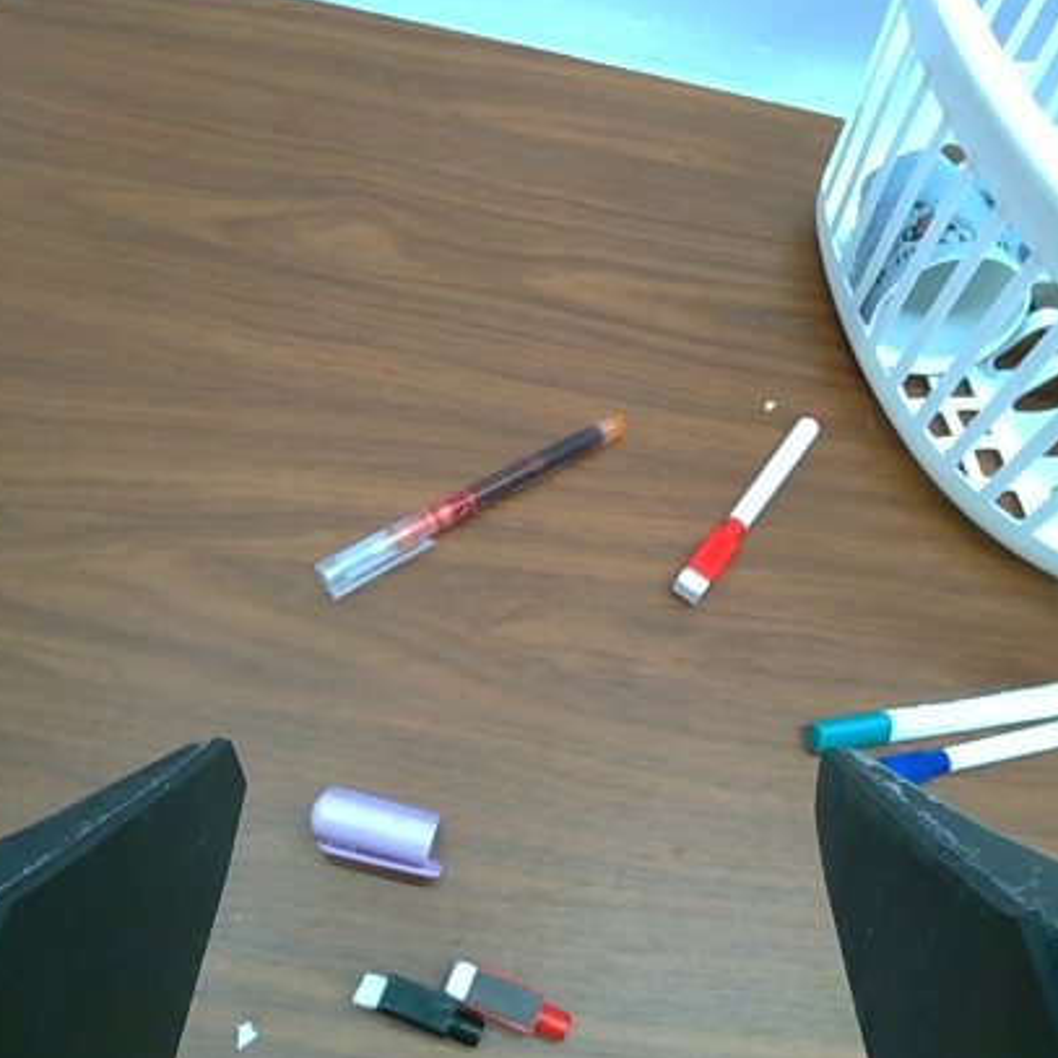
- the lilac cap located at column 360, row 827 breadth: 0.8 in
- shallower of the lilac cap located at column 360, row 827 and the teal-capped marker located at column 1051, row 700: The lilac cap
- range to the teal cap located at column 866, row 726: 14.9 in
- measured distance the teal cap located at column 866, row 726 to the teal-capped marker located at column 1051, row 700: 3.2 in
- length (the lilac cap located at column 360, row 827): 1.6 in
